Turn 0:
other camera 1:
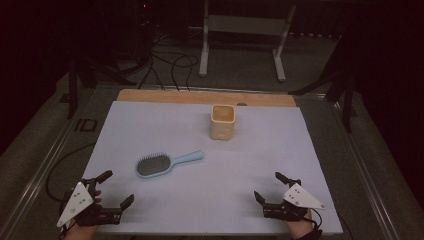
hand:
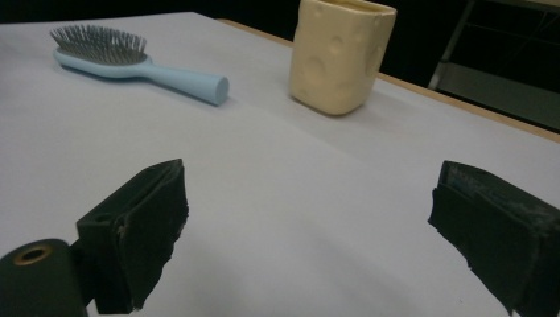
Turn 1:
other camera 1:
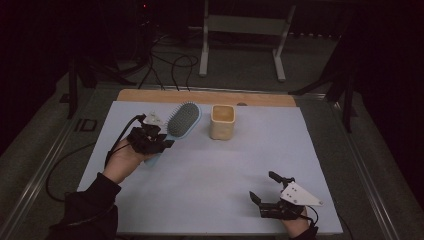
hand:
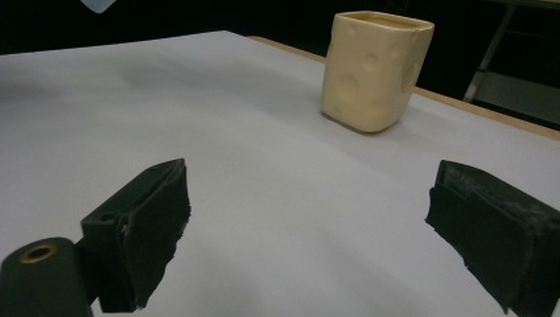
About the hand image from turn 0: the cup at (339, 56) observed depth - 0.282 m
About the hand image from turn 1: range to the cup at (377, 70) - 0.274 m
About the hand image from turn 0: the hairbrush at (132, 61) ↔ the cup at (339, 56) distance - 0.235 m
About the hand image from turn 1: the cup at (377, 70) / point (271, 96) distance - 0.152 m
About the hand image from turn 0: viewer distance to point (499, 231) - 0.063 m
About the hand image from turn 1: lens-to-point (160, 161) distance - 0.251 m
